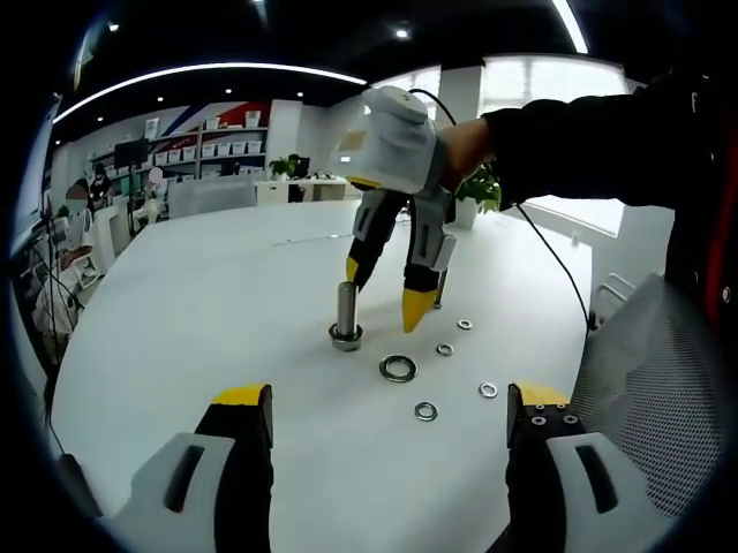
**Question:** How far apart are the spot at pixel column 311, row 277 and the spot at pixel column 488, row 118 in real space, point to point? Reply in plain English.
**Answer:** I'd say 33.8 cm.

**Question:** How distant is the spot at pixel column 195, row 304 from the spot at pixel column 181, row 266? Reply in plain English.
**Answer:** ~17.5 cm

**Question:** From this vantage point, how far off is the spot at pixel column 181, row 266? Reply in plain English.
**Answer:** It's about 36.1 cm away.

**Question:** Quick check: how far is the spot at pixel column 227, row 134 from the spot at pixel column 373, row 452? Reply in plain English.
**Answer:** approx 604.5 cm

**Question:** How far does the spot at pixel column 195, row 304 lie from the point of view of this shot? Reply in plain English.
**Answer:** Depth: 26.8 cm.

